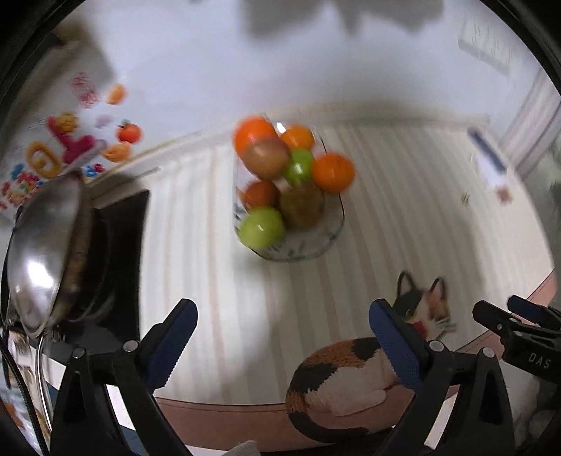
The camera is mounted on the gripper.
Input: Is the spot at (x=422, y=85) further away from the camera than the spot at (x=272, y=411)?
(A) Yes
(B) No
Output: (A)
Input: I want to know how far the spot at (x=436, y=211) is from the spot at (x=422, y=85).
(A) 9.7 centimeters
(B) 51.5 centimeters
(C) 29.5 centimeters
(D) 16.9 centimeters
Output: (C)
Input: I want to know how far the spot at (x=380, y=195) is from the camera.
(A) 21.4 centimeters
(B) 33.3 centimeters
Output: (B)
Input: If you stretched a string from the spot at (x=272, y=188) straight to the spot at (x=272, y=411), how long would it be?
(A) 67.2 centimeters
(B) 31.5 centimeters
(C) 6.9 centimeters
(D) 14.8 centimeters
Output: (B)
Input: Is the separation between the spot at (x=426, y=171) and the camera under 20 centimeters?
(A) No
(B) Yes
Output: (A)
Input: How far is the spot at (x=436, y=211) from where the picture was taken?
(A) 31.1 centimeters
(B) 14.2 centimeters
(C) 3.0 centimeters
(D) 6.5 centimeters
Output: (A)
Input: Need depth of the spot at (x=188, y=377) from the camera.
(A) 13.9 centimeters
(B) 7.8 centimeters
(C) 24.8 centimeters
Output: (C)
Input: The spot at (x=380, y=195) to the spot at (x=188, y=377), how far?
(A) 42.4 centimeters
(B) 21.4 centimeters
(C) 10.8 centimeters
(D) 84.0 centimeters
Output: (A)
